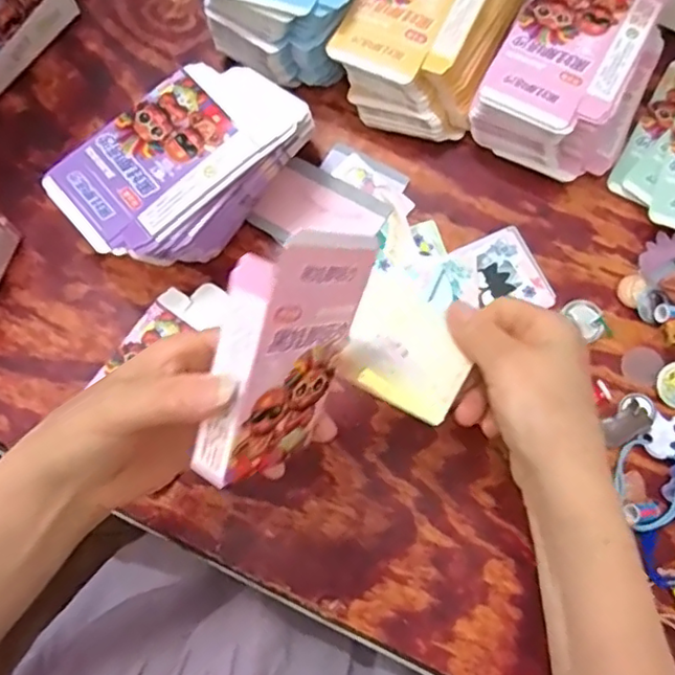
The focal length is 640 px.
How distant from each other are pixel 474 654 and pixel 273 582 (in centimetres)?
13.4

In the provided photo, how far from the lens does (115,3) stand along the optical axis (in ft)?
1.753

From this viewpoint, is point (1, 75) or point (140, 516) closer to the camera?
point (140, 516)

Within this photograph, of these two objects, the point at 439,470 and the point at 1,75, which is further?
the point at 1,75

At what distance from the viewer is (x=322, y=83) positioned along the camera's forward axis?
0.496 meters

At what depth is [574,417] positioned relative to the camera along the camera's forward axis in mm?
283

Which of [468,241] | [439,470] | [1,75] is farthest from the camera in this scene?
[1,75]

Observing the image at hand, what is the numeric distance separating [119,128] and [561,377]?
0.324m

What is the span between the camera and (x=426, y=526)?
402mm

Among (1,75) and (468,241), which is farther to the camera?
(1,75)

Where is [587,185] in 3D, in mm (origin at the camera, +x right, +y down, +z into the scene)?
(185, -112, 462)

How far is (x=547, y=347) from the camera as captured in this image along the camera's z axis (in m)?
0.310

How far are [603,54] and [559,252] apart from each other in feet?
0.434

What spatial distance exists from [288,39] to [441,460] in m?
0.309

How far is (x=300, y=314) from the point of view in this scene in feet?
0.924

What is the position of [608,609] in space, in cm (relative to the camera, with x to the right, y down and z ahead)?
(12.1, 12.1, 26.8)

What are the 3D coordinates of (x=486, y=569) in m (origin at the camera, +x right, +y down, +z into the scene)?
(0.095, 0.148, 0.392)

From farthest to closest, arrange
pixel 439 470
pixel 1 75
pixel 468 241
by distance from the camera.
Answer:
pixel 1 75 > pixel 468 241 > pixel 439 470

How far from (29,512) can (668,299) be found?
402 millimetres

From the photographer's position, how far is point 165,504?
42.0 centimetres

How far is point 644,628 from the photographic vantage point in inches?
10.36

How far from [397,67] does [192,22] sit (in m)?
0.187

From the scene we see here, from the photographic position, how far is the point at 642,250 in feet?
1.449
